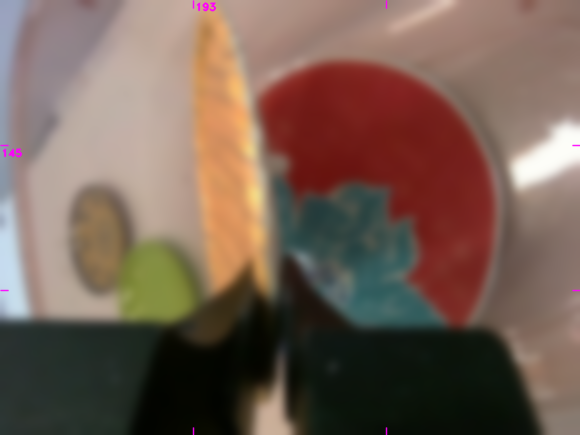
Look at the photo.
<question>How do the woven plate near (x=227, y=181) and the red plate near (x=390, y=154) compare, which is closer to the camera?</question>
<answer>The woven plate</answer>
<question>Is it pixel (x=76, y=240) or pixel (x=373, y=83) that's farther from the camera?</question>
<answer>Pixel (x=76, y=240)</answer>
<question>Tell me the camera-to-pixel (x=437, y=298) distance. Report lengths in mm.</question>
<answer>205 mm</answer>
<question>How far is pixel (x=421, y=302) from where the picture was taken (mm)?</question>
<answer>213 mm</answer>
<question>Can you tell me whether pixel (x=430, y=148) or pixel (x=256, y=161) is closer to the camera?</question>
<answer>Pixel (x=256, y=161)</answer>
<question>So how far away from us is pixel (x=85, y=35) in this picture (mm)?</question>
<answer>487 mm</answer>
